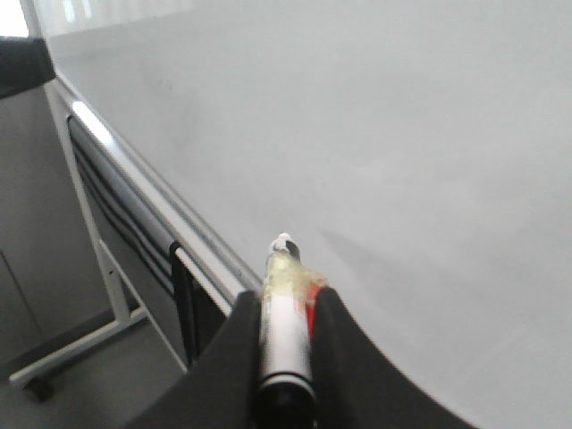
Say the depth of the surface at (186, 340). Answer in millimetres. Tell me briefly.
The surface at (186, 340) has a depth from the camera of 677mm.
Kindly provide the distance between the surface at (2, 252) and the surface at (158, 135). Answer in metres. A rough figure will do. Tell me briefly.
Taking depth into account, the surface at (2, 252) and the surface at (158, 135) are 0.71m apart.
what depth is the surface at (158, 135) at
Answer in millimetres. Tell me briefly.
The camera sees the surface at (158, 135) at a depth of 440mm.
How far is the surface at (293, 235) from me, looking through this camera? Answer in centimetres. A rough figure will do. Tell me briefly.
The camera is separated from the surface at (293, 235) by 30cm.
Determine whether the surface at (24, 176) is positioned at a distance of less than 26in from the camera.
no
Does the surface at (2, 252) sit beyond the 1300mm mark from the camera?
no
